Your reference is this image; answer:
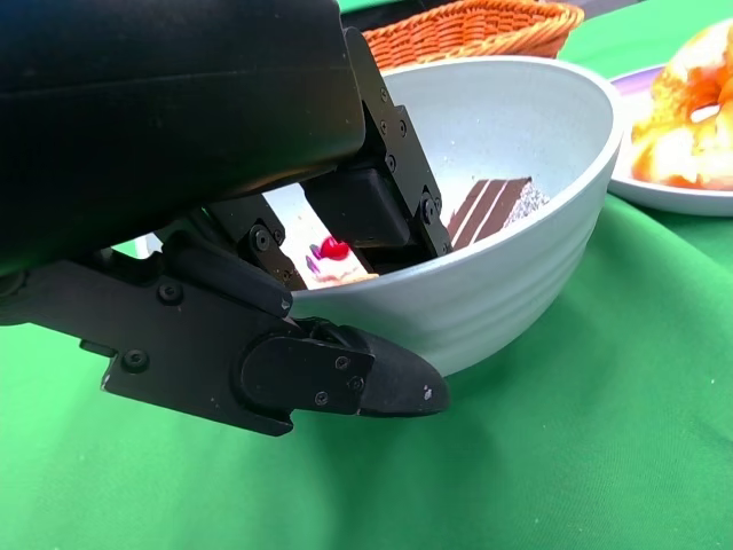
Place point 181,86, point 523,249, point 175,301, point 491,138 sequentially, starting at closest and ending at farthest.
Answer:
point 181,86
point 175,301
point 523,249
point 491,138

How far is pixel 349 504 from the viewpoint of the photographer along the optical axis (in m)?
0.171

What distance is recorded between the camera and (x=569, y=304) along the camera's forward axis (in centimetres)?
21.8

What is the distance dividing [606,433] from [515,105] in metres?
0.168

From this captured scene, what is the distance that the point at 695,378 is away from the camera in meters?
0.172

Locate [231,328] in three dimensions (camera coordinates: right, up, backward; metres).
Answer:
(-0.029, -0.011, -0.093)

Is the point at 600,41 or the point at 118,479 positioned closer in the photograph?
the point at 118,479

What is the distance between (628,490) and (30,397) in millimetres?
321

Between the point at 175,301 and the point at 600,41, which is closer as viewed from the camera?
the point at 175,301

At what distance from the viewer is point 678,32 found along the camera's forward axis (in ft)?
1.481

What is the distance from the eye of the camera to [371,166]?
0.389 ft

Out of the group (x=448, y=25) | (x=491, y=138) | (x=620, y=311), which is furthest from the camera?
(x=448, y=25)

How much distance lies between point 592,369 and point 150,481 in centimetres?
20.2

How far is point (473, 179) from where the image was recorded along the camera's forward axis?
0.267 metres

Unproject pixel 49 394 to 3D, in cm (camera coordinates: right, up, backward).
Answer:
(-19.7, -7.2, -26.8)

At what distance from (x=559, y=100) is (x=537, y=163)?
33 millimetres

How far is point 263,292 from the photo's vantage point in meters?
0.098

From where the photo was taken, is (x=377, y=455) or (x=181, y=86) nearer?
(x=181, y=86)

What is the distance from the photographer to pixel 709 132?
0.806 ft

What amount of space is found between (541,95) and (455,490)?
0.190 meters

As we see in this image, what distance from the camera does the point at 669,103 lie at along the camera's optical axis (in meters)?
0.270

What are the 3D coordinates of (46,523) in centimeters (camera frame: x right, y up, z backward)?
(-14.8, -11.2, -20.0)

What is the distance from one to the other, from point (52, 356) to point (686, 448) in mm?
356
